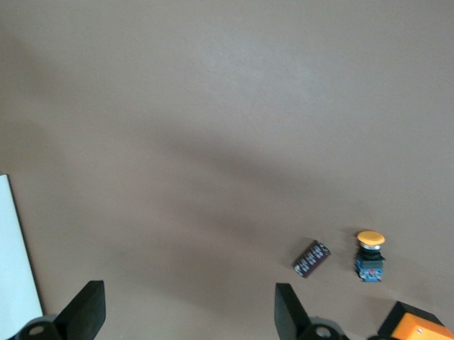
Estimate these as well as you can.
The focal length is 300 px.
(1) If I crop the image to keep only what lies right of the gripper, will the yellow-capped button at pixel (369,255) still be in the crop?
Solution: Yes
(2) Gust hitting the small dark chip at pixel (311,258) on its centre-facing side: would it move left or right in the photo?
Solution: Right
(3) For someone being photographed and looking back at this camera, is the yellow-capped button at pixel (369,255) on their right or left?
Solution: Left
